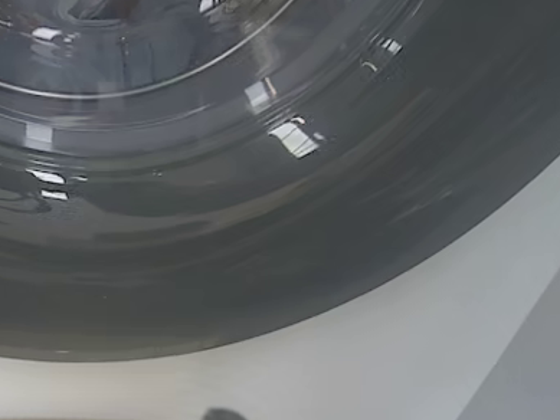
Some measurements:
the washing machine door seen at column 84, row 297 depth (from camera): 32.2 centimeters
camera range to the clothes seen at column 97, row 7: 32.5 centimeters
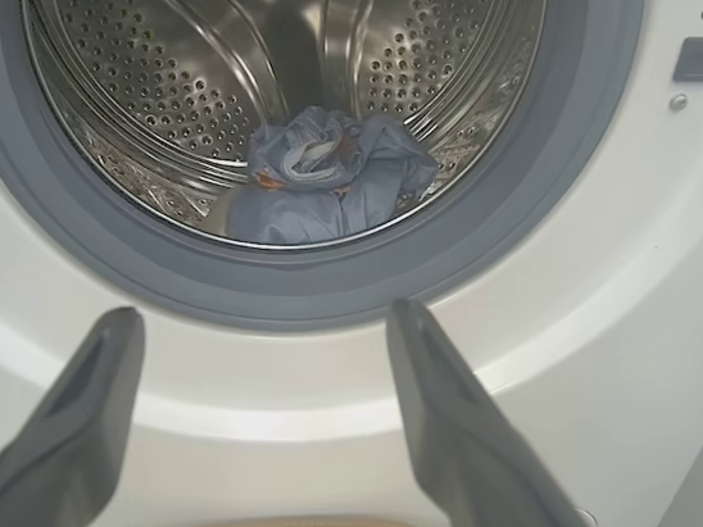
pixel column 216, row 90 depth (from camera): 59.0 centimeters
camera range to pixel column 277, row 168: 49.6 centimeters
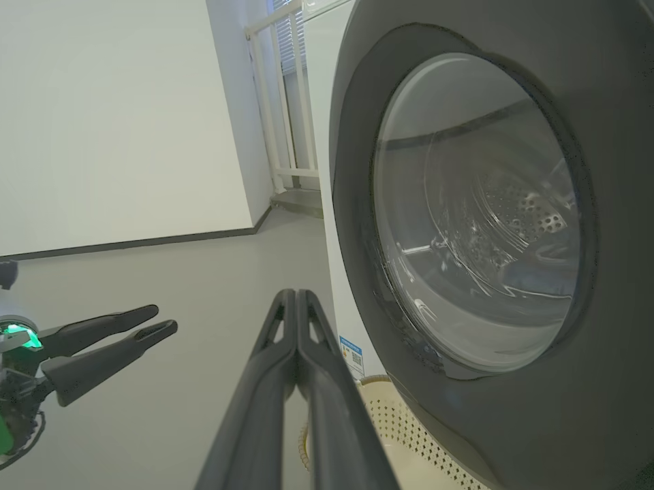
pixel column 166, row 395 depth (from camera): 72.4 centimeters
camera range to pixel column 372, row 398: 59.9 centimeters
